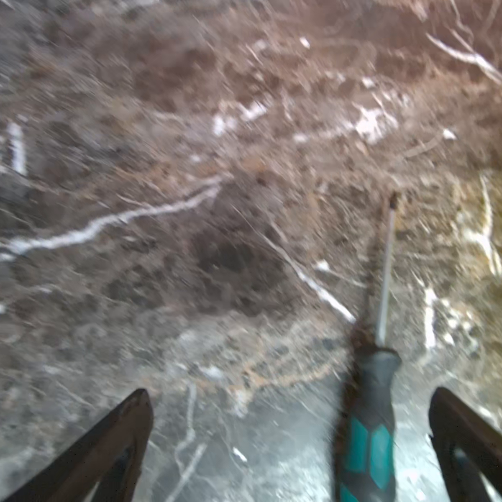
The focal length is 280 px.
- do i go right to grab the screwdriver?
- Yep.
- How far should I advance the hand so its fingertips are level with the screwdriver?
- 1.8 cm.
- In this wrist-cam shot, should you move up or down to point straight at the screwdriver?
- Down.
